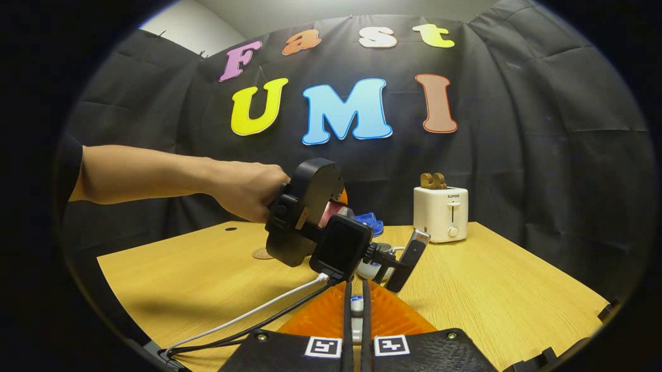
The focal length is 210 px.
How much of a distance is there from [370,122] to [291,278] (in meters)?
0.66

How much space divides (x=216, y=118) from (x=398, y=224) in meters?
1.03

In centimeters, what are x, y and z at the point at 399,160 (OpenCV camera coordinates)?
(25.5, -11.3, 71.9)

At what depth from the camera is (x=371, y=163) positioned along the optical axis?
742 mm

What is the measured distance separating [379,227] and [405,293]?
0.40m

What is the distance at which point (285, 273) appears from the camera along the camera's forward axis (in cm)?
38.3

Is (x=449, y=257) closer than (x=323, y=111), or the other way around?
(x=449, y=257)

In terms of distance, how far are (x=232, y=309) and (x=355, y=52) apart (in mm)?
1124

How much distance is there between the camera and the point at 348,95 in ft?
2.49

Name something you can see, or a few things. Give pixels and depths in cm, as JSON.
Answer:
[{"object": "small round coaster", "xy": [262, 254], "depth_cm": 49.3}]

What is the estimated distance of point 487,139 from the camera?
2.050ft

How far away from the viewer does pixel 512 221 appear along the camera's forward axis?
0.54m

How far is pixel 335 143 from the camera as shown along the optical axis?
2.521ft

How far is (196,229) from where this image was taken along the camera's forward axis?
0.90 meters

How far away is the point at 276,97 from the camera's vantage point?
812mm

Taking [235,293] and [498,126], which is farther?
[498,126]

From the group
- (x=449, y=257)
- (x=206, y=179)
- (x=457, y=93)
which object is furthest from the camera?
(x=457, y=93)

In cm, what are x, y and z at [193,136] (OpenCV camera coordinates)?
(-73.1, -30.4, 84.9)
